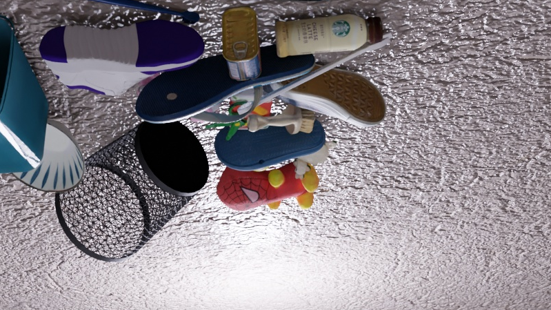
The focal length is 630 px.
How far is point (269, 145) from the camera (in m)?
1.181
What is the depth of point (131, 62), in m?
0.920
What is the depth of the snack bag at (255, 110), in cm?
115.3
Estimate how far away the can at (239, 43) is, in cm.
95.4
